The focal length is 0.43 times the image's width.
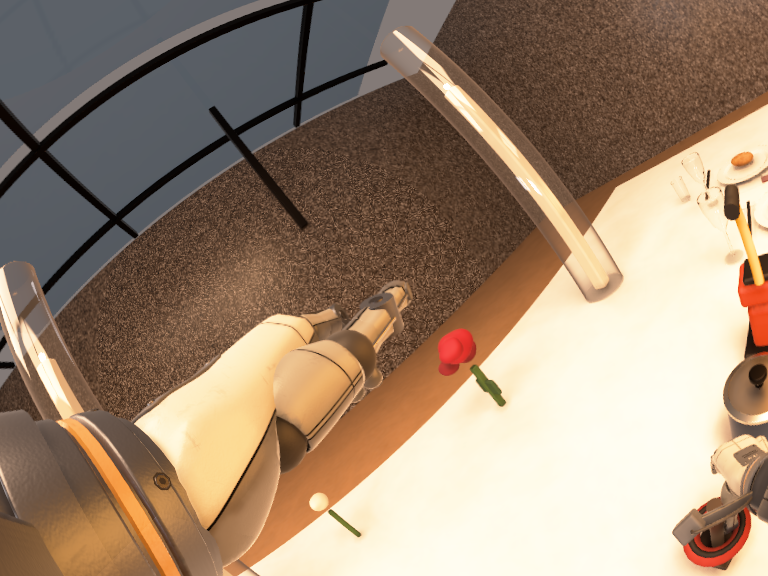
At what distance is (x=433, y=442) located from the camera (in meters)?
1.100

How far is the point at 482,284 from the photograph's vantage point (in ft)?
20.064

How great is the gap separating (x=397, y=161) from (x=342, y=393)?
6557 millimetres

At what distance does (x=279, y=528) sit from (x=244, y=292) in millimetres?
3532

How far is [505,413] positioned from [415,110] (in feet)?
23.152

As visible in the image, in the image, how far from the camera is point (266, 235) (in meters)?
5.253

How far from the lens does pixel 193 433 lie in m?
0.062

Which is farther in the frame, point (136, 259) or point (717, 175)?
point (136, 259)

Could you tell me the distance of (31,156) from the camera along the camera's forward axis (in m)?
1.720

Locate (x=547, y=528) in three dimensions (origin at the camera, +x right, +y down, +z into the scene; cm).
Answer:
(31.6, 46.5, 46.9)

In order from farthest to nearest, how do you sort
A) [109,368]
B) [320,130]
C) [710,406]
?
1. [320,130]
2. [109,368]
3. [710,406]

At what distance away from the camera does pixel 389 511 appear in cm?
87.6

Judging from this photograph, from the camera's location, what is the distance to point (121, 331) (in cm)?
429.3

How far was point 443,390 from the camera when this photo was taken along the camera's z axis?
331.9 centimetres

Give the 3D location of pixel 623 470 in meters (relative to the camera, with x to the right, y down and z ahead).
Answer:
(0.458, 0.349, 0.450)

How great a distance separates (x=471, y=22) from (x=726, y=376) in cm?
702.6

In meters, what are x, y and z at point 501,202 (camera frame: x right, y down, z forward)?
(2.517, -1.832, 6.650)

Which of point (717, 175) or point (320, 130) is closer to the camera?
point (717, 175)

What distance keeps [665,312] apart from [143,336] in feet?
19.835

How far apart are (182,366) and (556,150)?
781.1 centimetres

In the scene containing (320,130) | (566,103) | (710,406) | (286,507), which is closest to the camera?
(710,406)

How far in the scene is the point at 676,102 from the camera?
3.064m

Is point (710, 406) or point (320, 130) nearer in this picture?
point (710, 406)
